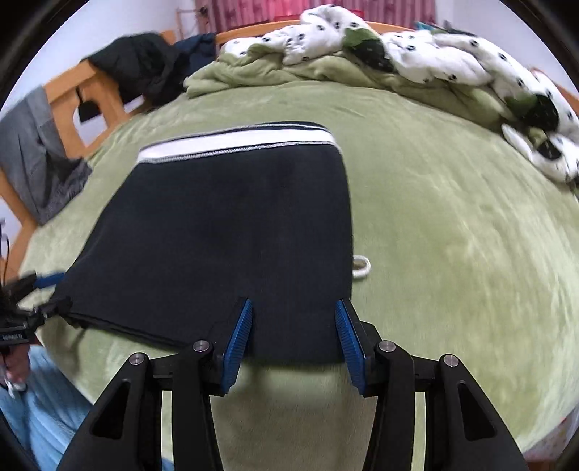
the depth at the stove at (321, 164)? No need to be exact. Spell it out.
Stove not visible.
Can you tell me whether the spot at (111, 232) or the spot at (146, 266) is closer to the camera?
The spot at (146, 266).
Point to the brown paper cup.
No brown paper cup in view.
What is the depth value of the spot at (199, 219)? No need to be exact. Spell it out.
Eighteen centimetres.
Can you see whether the spot at (273, 407) or the white waistband at (235, 143) is farther from the camera?
The white waistband at (235, 143).
